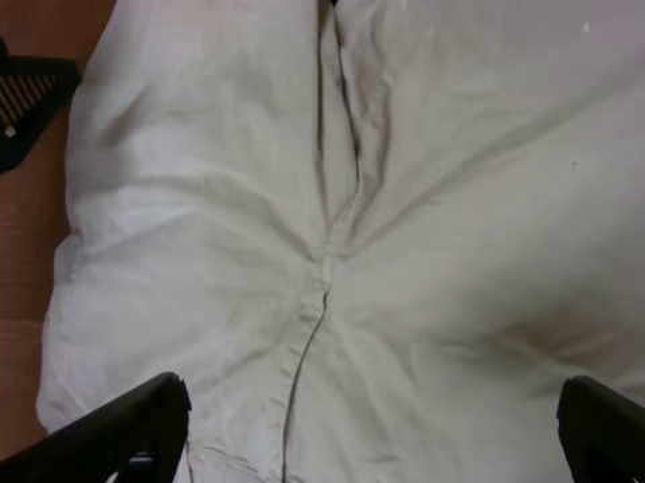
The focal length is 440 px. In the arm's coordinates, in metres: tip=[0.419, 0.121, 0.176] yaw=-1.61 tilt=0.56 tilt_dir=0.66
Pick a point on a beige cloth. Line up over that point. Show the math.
Beige cloth: at (470, 228)
Spot straight below the gripper: (485, 294)
Offset right in the image ~ -0.009 m
Offset up in the image ~ 0.040 m
Image right, in the arm's axes = (cos(yaw), sin(yaw)) = (cos(-1.61), sin(-1.61)) = (-0.039, -0.999)
Image up, in the arm's axes = (-sin(yaw), cos(yaw)) = (0.999, -0.039)
Move = offset right * image right + offset up * image up = -0.009 * (-0.039, -0.999) + 0.040 * (0.999, -0.039) = (0.040, 0.007) m
Goal = tip + move = (0.419, 0.121) + (0.040, 0.007) = (0.459, 0.128) m
Length of the move = sqrt(0.040**2 + 0.007**2) = 0.041 m
Already lined up (within 0.02 m)? 0.041 >= 0.02, so no
